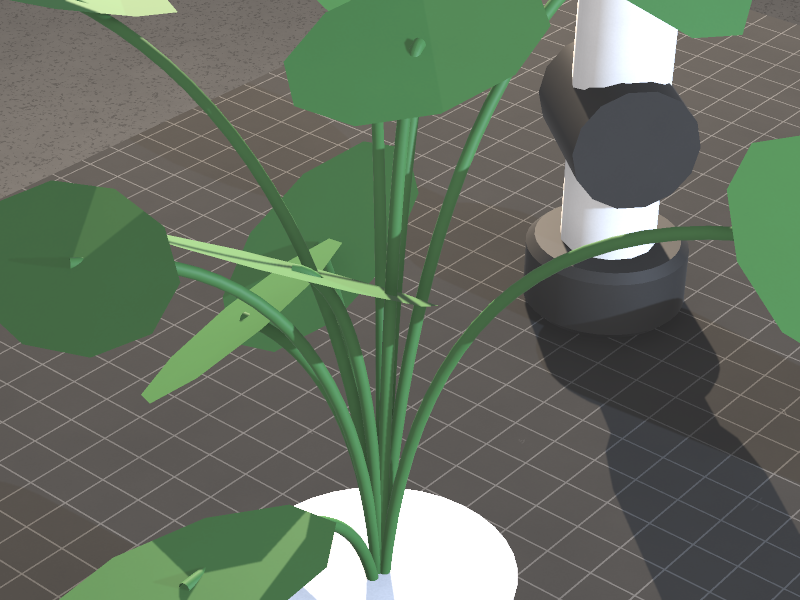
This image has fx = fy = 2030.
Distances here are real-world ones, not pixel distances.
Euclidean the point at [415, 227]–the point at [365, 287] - 41.3 cm
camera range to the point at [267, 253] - 73.6 cm
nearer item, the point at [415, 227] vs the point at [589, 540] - the point at [589, 540]
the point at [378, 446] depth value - 64.7 cm
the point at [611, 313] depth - 93.7 cm
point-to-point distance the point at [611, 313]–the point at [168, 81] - 217.6 cm
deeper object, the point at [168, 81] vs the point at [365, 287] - the point at [168, 81]
